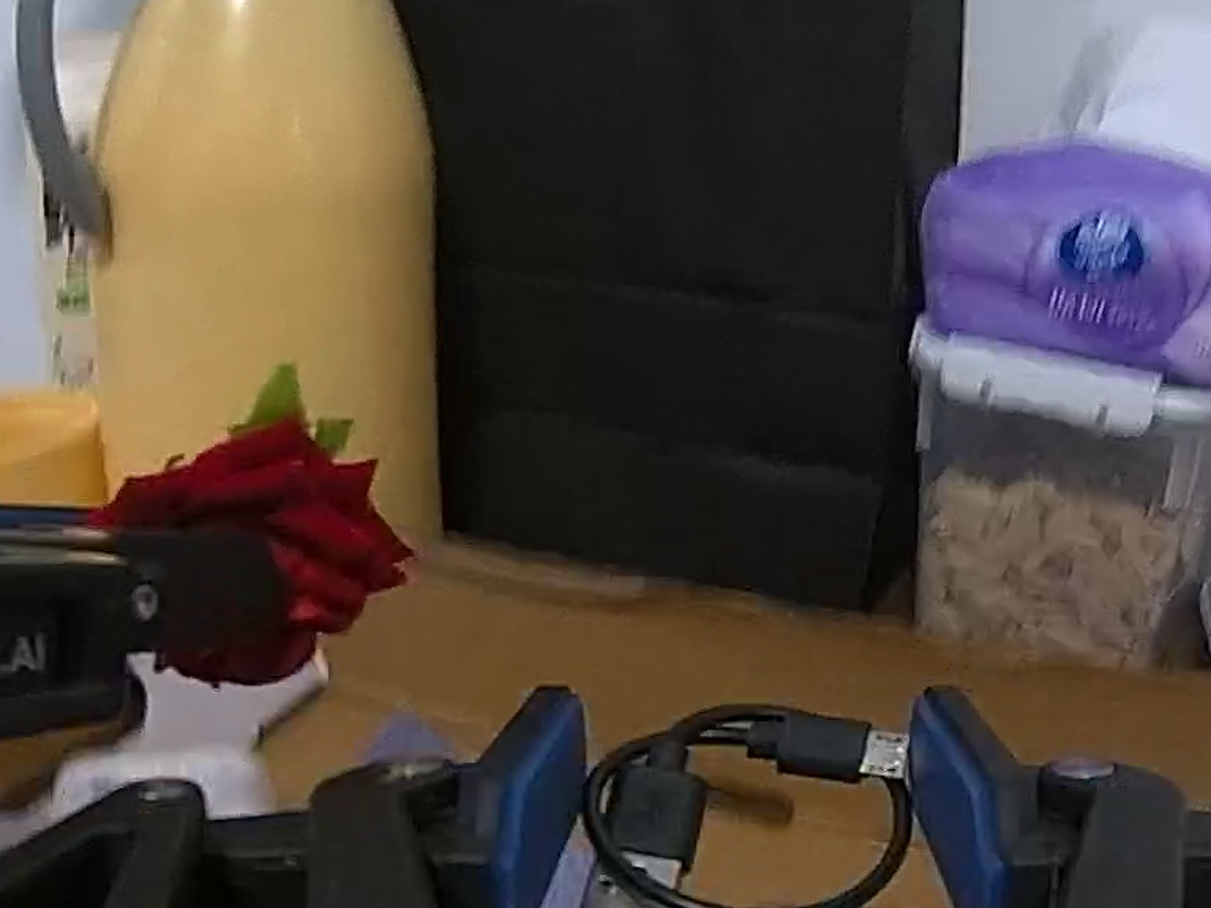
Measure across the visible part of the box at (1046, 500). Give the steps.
Actual size ≈ 10.3 cm
Edge pixels: (921, 478), (1198, 527)
Size in pixels = √((1198 - 921)² + (527 - 478)²) = 281 px
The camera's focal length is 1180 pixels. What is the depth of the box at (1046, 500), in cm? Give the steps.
Distance from the camera = focal length × actual size / size in pixels = 1180 × 10.3 / 281 = 43.3 cm
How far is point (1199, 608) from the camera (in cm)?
43.4
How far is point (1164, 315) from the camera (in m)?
0.363
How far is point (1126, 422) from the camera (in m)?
0.371
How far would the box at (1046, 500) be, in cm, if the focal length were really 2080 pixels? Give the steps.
Distance from the camera = focal length × actual size / size in pixels = 2080 × 10.3 / 281 = 76.2 cm
